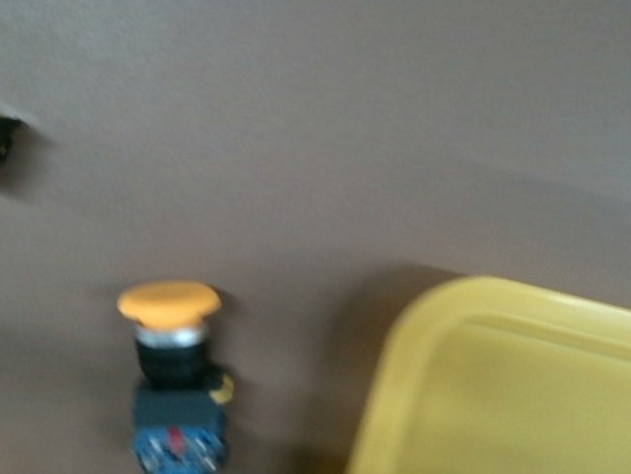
Estimate the actual length of the yellow-capped button at <175, 304>. [centimeters]
=> 3.9 centimetres end to end.
